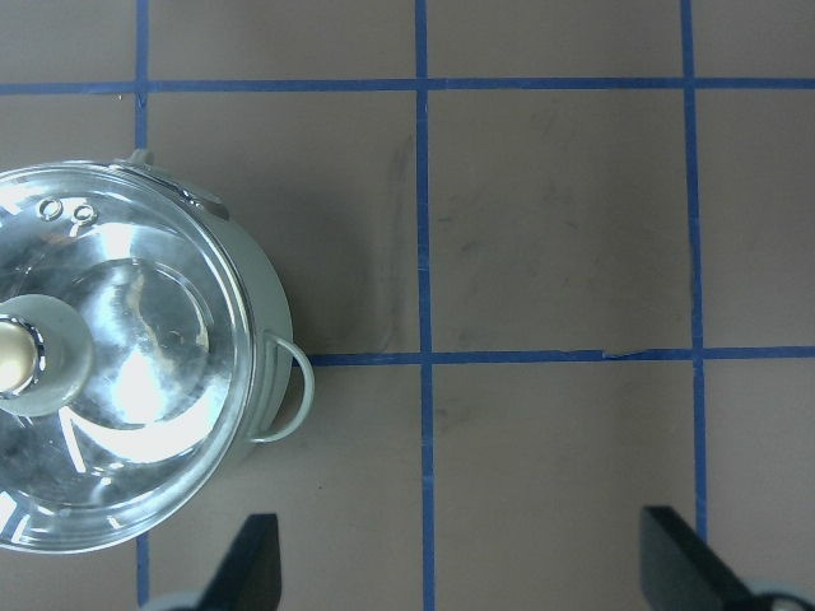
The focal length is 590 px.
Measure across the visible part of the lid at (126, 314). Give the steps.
Actual span ≈ 23.6 cm
Opposite edges: (126, 164), (126, 537)
Apparent span = 537 - 164 = 373 px
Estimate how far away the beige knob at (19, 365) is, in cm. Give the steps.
Actual span ≈ 3.3 cm
Opposite edges: (19, 326), (19, 388)
Apparent span = 388 - 326 = 62 px
Distance = focal length × actual span / apparent span = 590 × 3.3 / 62 = 31.4 cm
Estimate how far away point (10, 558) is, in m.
0.496
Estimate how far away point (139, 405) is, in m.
0.444
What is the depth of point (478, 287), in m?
0.506
